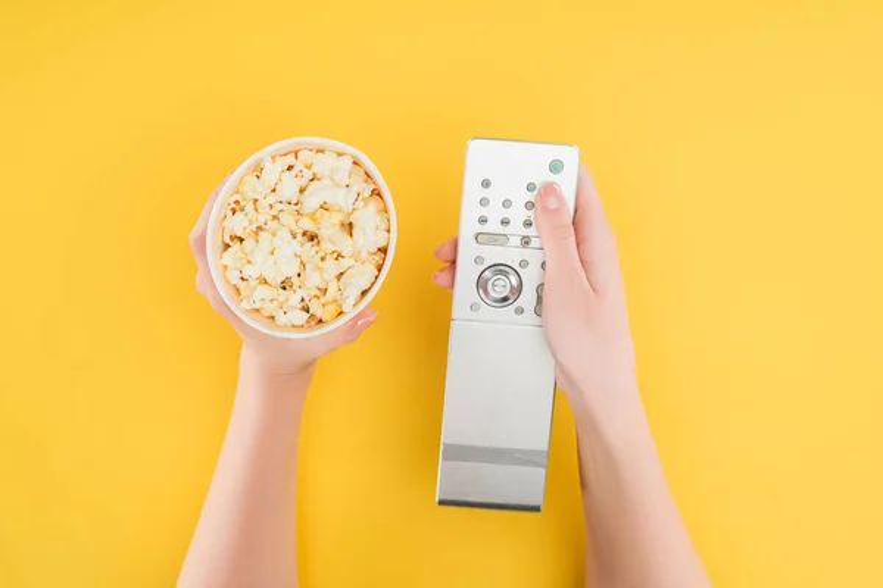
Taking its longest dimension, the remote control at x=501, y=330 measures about 222 mm.
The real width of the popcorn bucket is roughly 112 mm.
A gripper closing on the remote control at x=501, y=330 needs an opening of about 55 mm.
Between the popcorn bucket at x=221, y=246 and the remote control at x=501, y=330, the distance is 176 mm.
